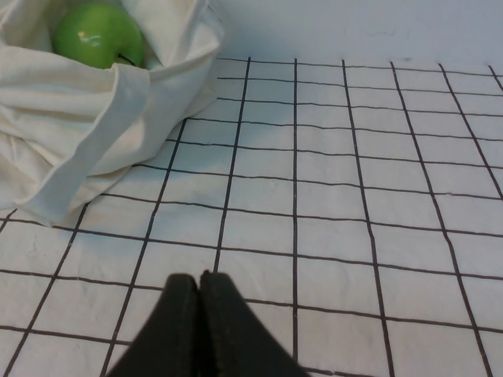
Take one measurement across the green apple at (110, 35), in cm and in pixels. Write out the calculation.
Actual span: about 7.5 cm
Edge pixels: (54, 35), (141, 35)
Span in pixels = 141 - 54 = 87 px
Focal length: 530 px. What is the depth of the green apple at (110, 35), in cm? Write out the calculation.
Depth = focal length * actual span / span in pixels = 530 * 7.5 / 87 = 45.7 cm
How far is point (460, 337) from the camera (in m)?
0.283
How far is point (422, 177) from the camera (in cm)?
39.3
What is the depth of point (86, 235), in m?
0.345
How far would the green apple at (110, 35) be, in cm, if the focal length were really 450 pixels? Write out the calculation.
Depth = focal length * actual span / span in pixels = 450 * 7.5 / 87 = 38.8 cm
